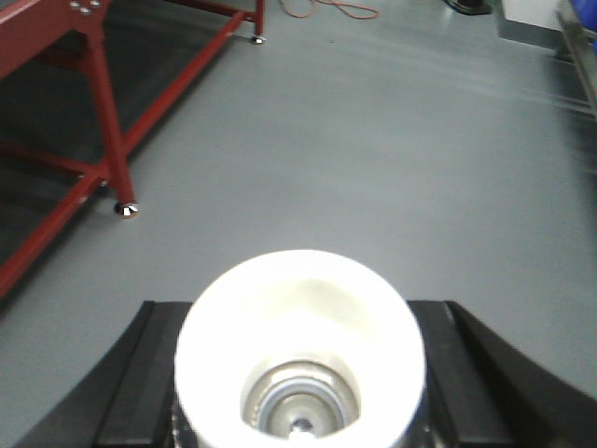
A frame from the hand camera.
Operator: Which sits further from the lens, the spot at pixel (x=56, y=286) or the spot at pixel (x=55, y=140)?
Robot: the spot at pixel (x=55, y=140)
Operator: Which sits closer to the camera, the spot at pixel (x=558, y=396) or the spot at pixel (x=318, y=59), in this frame?
Robot: the spot at pixel (x=558, y=396)
Operator: What's the distance from my viewpoint to the spot at pixel (x=181, y=318), in m? A rough figure will do.
Robot: 0.1m
